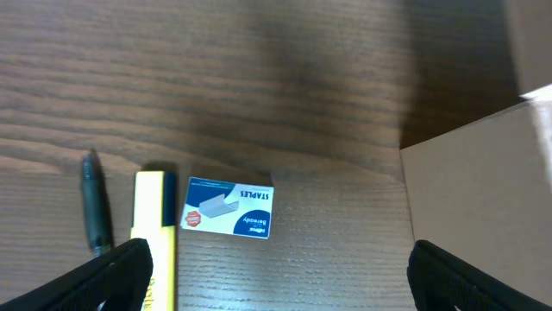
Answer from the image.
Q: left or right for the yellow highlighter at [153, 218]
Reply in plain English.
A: To center on the yellow highlighter at [153, 218], the arm must translate left.
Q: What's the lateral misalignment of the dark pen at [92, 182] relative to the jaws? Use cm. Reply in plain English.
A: The left-right offset of the dark pen at [92, 182] with respect to the end effector is 11.3 centimetres left.
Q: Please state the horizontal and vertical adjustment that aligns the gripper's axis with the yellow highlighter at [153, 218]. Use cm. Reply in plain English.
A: The in-plane displacement from the gripper axis to the yellow highlighter at [153, 218] amounts to 7.2 centimetres left and 3.2 centimetres down.
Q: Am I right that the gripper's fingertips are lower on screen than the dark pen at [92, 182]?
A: Yes.
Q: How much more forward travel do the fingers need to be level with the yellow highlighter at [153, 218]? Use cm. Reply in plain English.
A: Projected onto the approach axis, the distance from the fingertips to the yellow highlighter at [153, 218] comes to 5.8 centimetres.
